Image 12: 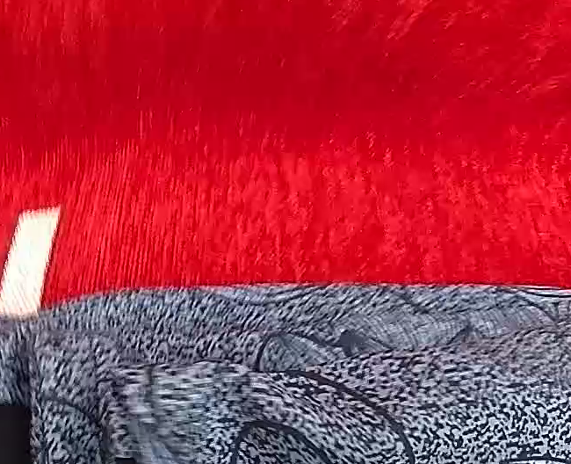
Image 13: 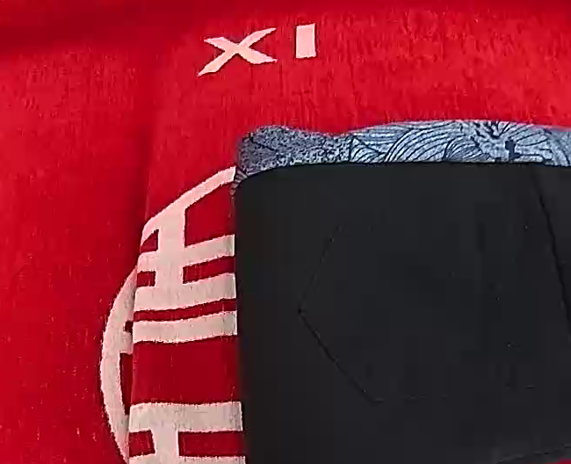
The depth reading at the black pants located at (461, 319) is 9.8 inches.
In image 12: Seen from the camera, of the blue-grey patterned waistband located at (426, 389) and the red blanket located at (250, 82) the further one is the red blanket.
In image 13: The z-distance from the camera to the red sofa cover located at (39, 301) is 13.4 inches.
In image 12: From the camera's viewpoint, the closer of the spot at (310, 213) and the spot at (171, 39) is the spot at (171, 39).
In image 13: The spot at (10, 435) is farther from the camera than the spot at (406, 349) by 2.0 inches.
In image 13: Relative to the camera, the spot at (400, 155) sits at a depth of 11.4 inches.
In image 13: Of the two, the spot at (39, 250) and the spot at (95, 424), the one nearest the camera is the spot at (95, 424).
